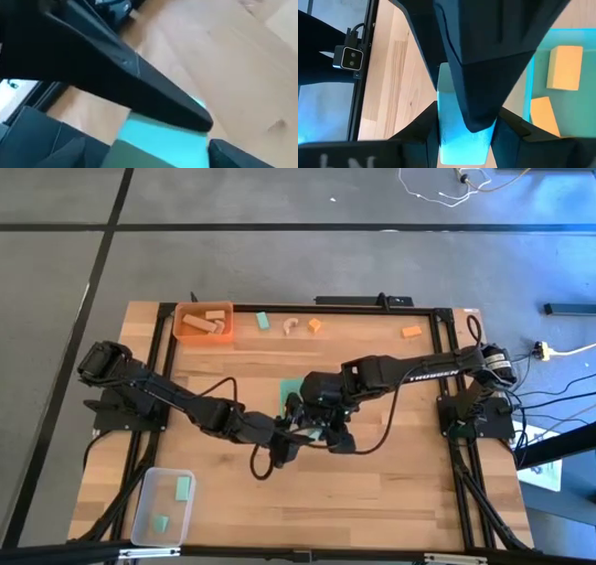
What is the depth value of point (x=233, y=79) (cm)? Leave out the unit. 34.6
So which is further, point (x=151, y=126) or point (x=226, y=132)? point (x=226, y=132)
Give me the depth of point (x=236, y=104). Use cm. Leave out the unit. 33.0
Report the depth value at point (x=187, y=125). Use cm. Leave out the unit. 11.4
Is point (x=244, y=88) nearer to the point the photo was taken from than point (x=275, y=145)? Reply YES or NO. NO.
